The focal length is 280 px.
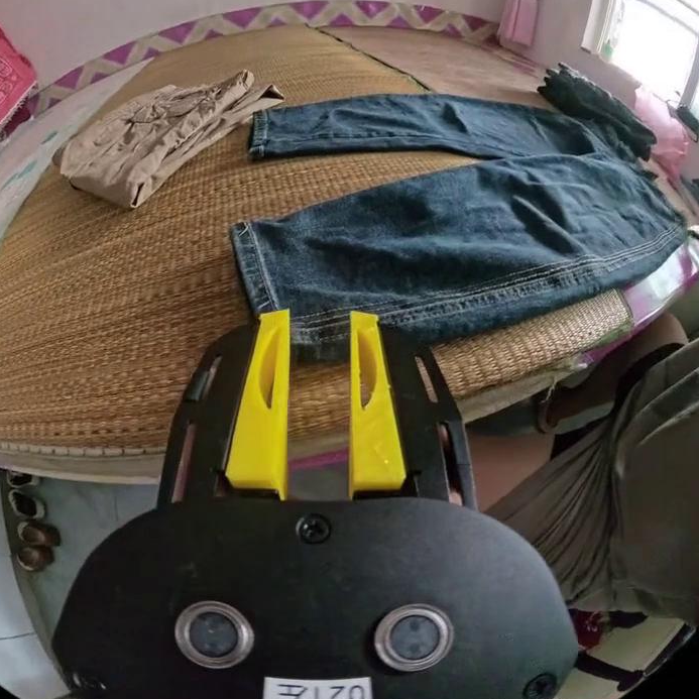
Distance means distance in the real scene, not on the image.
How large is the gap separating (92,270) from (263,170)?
0.30 metres

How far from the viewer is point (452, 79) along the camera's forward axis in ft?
2.09

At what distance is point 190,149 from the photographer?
37.0 cm

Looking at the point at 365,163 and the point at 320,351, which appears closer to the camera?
the point at 320,351

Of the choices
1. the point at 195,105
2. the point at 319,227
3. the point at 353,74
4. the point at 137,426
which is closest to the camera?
the point at 137,426

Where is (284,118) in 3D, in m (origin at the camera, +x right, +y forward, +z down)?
(-0.116, 0.418, -0.438)

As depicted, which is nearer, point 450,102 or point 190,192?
point 190,192

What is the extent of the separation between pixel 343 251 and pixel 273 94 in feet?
1.68

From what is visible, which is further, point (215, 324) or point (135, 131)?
point (135, 131)

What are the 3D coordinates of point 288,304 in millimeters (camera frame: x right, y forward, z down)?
(-56, 259, -42)

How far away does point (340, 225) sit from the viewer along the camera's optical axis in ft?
1.01

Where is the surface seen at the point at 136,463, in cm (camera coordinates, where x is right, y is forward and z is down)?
(-19.9, 21.5, 11.7)

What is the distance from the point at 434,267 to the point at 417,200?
109mm

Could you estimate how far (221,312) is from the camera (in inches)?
10.66

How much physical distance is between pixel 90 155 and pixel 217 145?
13.11 inches

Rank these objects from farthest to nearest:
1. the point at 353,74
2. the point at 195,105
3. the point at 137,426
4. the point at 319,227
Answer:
1. the point at 353,74
2. the point at 195,105
3. the point at 319,227
4. the point at 137,426

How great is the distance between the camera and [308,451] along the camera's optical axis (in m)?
0.24

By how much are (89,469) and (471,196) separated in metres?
0.59

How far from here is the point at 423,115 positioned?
461 mm

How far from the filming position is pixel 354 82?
535 mm

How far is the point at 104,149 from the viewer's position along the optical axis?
369 millimetres

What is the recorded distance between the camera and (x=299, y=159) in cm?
38.0

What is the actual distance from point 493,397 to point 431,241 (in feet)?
0.60
